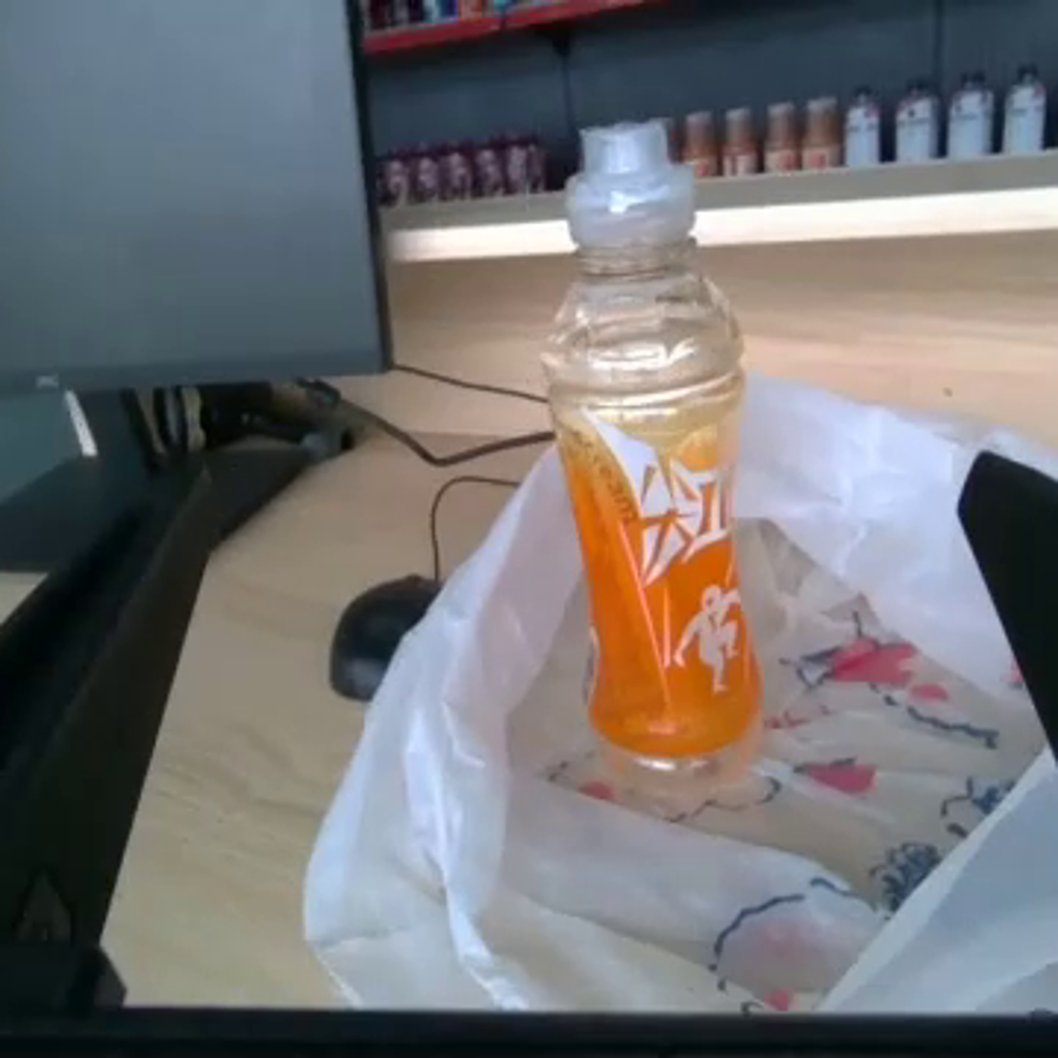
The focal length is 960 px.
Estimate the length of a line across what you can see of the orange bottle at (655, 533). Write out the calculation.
Physical size ≈ 24.0 cm
Edges: (625, 128), (675, 791)
Apparent size = √((675 − 625)² + (791 − 128)²) = 665 px
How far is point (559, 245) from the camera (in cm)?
55.1
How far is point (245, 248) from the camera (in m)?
0.61
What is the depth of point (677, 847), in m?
0.35
